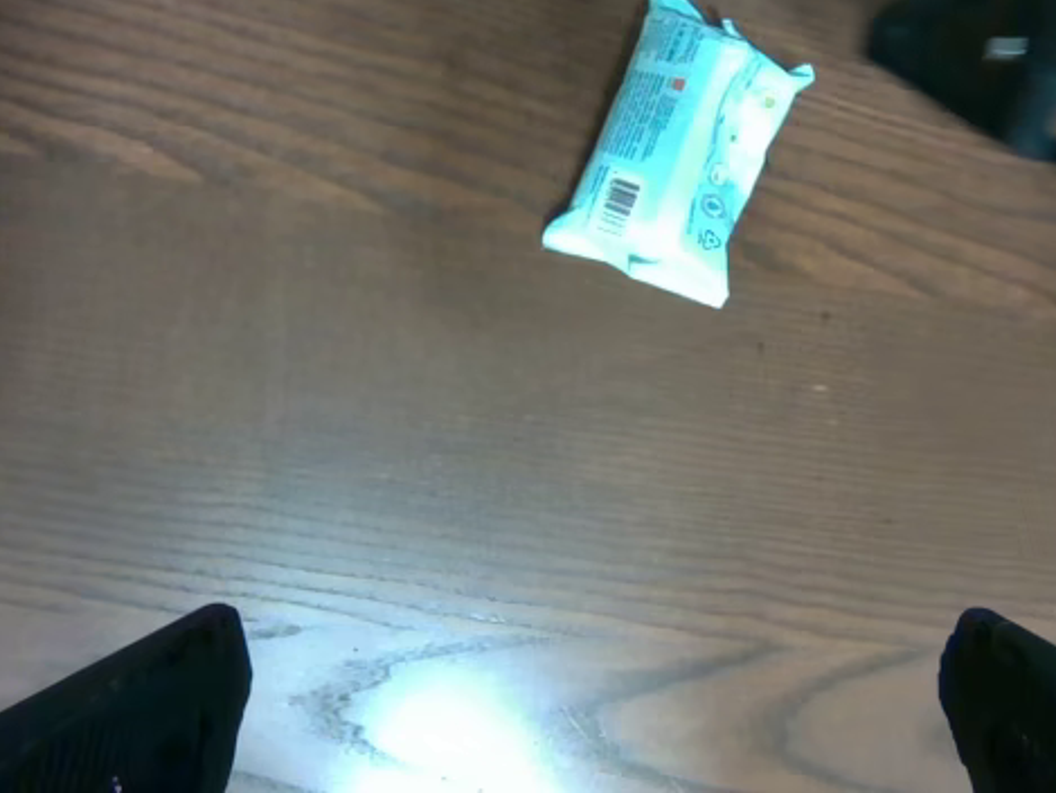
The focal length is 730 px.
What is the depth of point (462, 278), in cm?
32.6
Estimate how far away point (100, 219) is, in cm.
29.6
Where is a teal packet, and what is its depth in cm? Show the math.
Pixel: (647, 219)
Endpoints: (630, 276), (737, 33)
Size in pixels = √((737 − 630)² + (276 − 33)²) = 266 px
Real size ≈ 11.6 cm
Distance = focal length × real size / size in pixels = 730 × 11.6 / 266 = 31.8 cm
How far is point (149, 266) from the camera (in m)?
0.299
